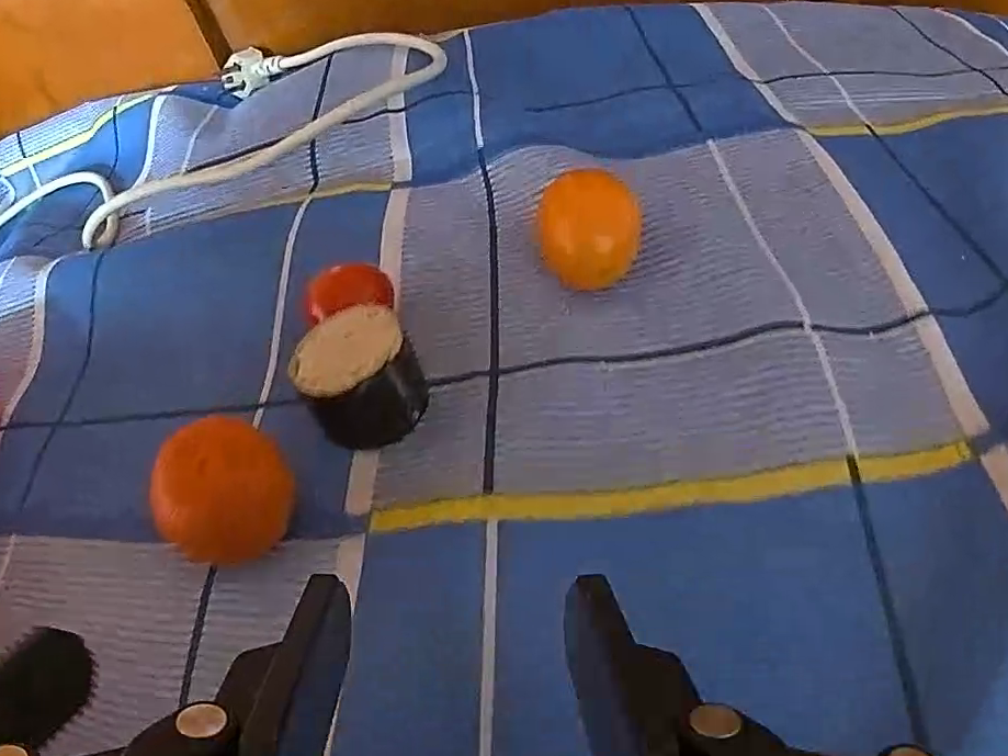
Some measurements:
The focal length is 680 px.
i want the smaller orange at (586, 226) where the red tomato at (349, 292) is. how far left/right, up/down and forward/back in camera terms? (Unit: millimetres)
70 left, then 18 down, then 11 forward
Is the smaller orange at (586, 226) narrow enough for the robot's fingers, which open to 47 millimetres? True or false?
true
